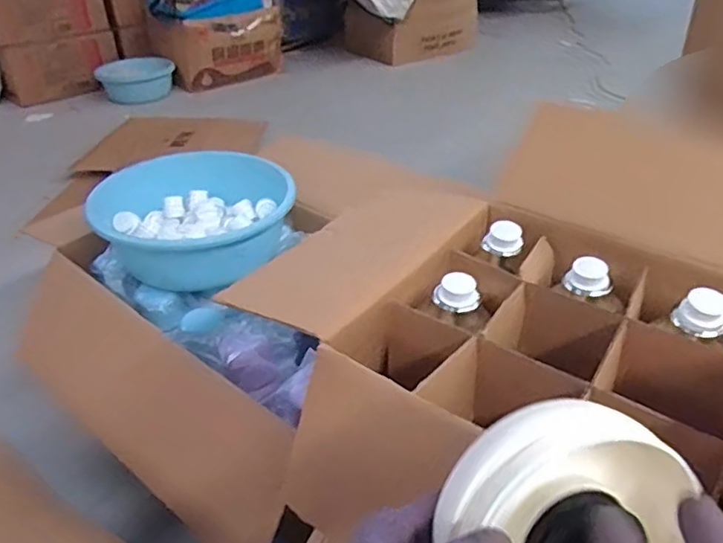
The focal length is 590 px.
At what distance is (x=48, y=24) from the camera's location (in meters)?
2.449

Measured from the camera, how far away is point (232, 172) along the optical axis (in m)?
1.230

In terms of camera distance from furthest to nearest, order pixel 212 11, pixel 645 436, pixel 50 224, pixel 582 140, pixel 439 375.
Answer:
pixel 212 11 → pixel 50 224 → pixel 582 140 → pixel 439 375 → pixel 645 436

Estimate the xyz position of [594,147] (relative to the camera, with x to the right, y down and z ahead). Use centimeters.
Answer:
(30.7, -16.3, 77.6)

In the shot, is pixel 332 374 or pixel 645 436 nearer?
pixel 645 436

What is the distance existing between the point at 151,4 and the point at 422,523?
2.733 metres

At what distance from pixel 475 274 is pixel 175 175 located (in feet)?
2.449

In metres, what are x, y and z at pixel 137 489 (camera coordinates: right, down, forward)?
(-0.412, 0.400, 1.079)

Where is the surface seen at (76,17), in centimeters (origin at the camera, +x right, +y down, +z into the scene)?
(-120.5, -107.2, 248.3)

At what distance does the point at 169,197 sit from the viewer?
1.177 m

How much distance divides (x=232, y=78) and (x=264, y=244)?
6.447 feet

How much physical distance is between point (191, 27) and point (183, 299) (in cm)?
183.2

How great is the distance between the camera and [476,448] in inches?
11.34

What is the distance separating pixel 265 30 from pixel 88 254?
194.7 cm

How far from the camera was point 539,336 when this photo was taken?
68.5cm

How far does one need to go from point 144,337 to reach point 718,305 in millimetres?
809

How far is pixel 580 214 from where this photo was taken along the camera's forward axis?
771 mm

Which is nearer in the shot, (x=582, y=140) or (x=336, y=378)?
(x=336, y=378)

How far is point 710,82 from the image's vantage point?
1.018 m

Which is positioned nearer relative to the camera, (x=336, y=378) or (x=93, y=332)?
(x=336, y=378)

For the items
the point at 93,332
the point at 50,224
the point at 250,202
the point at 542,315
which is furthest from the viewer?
the point at 50,224

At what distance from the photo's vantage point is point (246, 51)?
2.736 m

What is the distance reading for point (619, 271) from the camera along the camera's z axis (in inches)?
29.15
